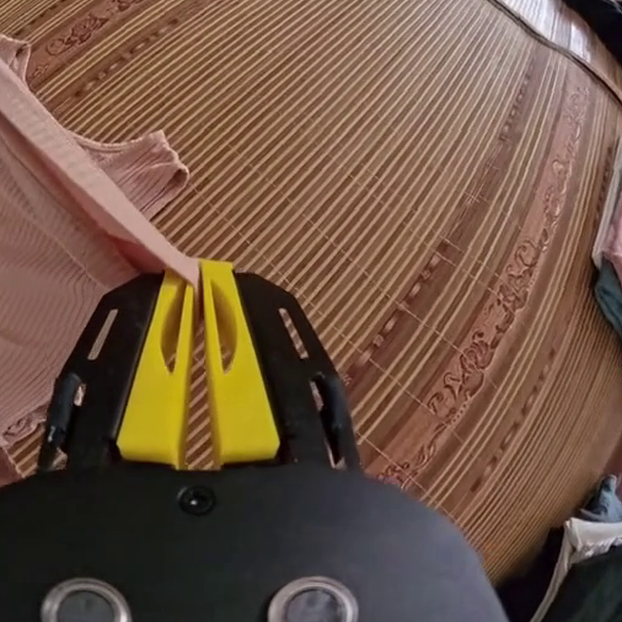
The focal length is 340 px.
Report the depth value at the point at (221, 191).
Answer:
approx. 0.331 m
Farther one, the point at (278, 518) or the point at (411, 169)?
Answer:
the point at (411, 169)
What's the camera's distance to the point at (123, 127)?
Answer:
approx. 0.305 m
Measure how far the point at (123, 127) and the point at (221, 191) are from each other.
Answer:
approx. 0.140 m
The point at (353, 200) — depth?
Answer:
approx. 0.367 m
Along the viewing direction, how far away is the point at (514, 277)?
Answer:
approx. 0.383 m
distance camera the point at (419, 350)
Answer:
approx. 0.359 m
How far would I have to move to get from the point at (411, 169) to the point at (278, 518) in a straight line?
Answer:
approx. 0.406 m
